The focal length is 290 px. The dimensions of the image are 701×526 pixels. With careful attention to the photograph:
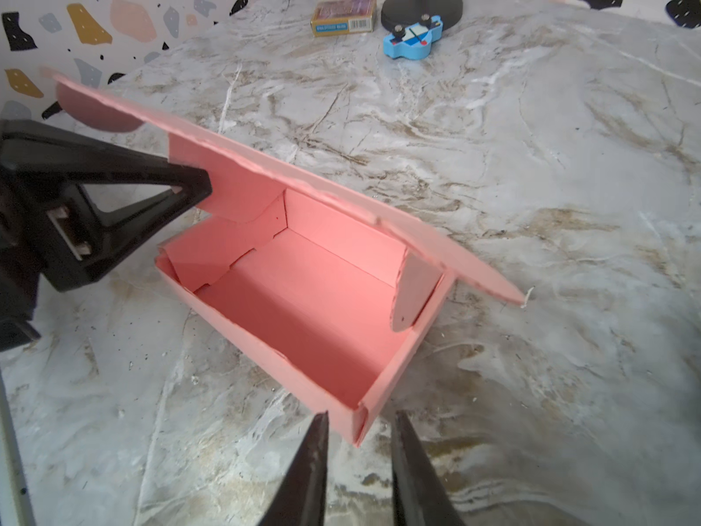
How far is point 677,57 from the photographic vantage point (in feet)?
0.978

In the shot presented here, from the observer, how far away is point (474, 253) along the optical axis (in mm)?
225

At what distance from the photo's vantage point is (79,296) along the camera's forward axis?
0.867 ft

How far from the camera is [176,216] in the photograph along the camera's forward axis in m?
0.177

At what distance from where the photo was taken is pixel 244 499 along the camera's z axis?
0.173m

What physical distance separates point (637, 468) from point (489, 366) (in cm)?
8.1

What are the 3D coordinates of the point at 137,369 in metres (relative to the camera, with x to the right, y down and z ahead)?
(-0.156, 0.073, 0.222)

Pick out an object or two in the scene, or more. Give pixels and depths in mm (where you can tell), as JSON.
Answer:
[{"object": "half-raised lid", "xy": [310, 191]}, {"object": "pink paper box", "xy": [301, 318], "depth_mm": 216}]

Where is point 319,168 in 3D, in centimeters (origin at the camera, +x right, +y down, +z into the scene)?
(-3.1, -8.9, 29.7)

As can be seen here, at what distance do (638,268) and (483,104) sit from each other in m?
0.204

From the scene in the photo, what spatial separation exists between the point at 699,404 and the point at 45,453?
0.402 meters

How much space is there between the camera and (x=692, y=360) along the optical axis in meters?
0.169

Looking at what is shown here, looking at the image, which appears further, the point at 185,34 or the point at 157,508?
the point at 185,34

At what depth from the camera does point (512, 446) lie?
6.44 inches

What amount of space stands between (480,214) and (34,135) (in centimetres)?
27.2

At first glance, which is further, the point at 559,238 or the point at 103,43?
the point at 103,43

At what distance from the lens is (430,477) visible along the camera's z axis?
0.067 m

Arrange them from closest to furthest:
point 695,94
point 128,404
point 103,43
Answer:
point 128,404 < point 695,94 < point 103,43
